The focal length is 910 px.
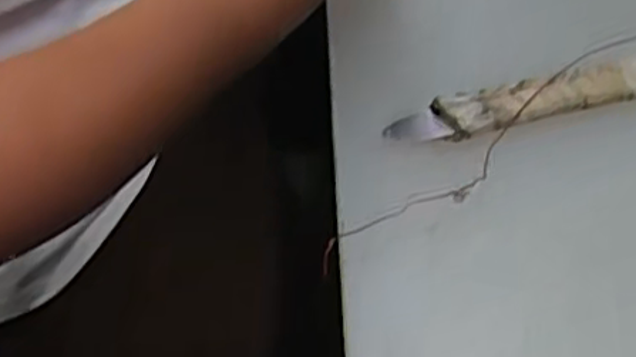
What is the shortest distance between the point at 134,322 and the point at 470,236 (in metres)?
0.25

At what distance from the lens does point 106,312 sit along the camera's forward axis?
1.841 feet

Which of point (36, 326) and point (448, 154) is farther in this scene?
point (36, 326)

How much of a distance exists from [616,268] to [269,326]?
23.0cm

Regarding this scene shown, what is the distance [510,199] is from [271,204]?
6.35 inches

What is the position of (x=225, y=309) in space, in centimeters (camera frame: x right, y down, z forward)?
(-5.6, 8.0, 55.5)

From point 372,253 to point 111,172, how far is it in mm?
125

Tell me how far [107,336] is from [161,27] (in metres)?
0.25

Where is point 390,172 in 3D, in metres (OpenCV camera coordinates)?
(0.035, -0.003, 0.435)

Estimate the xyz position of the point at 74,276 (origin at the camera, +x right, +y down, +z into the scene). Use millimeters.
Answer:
(-150, 61, 559)

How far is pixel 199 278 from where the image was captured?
0.55 m

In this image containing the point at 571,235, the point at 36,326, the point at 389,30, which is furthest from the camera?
the point at 36,326

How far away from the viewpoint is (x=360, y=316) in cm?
39.7

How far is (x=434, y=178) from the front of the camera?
1.390 ft

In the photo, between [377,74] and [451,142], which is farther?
[377,74]

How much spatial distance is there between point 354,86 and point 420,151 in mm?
94

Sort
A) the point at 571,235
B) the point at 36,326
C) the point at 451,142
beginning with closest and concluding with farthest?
the point at 571,235 → the point at 451,142 → the point at 36,326

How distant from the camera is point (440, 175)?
0.42 m

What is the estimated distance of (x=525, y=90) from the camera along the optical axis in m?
0.46

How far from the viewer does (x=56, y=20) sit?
19.78 inches

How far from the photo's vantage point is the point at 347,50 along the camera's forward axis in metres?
0.50

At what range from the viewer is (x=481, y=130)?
0.45 metres
